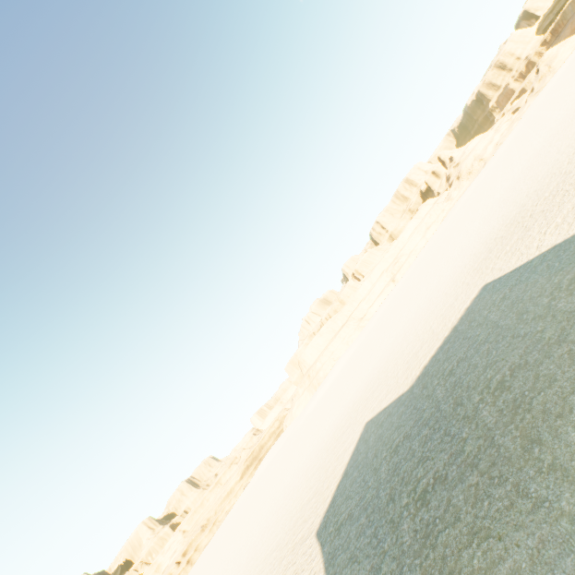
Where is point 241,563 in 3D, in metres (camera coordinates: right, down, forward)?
(-3.58, 21.66, 23.03)

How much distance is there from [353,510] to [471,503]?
254 inches

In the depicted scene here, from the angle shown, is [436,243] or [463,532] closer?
[463,532]

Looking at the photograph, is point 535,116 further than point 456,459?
Yes

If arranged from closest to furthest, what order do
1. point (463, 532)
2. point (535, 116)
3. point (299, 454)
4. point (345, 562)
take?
point (463, 532) < point (345, 562) < point (299, 454) < point (535, 116)

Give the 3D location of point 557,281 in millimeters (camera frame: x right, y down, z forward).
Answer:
(8471, -195, 9292)

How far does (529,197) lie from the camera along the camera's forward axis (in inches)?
751

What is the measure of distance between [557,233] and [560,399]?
8525mm

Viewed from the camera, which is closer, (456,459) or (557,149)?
(456,459)

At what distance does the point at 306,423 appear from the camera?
51.4m

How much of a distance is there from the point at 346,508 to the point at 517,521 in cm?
867

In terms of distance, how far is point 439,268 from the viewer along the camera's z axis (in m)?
33.2

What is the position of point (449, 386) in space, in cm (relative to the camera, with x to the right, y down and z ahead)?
(612, 374, 1115)

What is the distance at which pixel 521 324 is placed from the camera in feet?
31.1

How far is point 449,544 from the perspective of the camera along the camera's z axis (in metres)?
6.14

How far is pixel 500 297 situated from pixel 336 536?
11522 mm

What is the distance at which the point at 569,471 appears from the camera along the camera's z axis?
195 inches

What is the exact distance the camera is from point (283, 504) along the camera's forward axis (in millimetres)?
23559

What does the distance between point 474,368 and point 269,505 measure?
27.8 m

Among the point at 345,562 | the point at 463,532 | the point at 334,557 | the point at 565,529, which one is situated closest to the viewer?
the point at 565,529

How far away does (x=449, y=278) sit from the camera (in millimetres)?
24748

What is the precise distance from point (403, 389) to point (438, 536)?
31.8 ft

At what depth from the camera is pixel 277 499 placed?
90.2 feet
